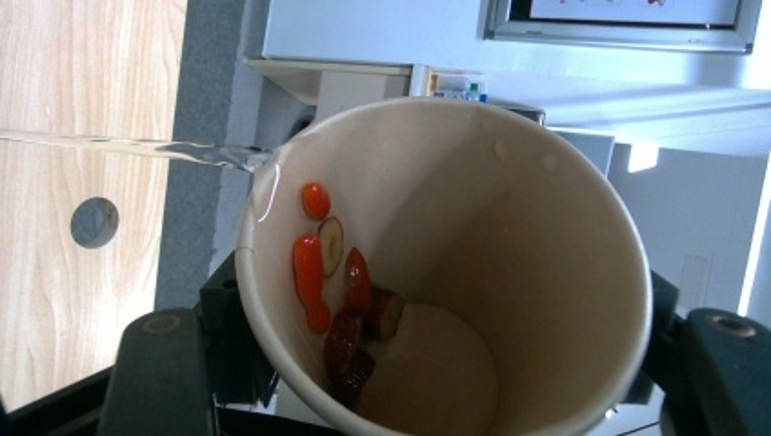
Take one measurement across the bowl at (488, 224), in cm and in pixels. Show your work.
True size ~ 7.3 cm
Opposite edges: (237, 266), (646, 266)
Size in the image = 646 - 237 = 409 px
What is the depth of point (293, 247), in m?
0.088
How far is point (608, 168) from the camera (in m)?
1.911
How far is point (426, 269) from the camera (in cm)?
14.3
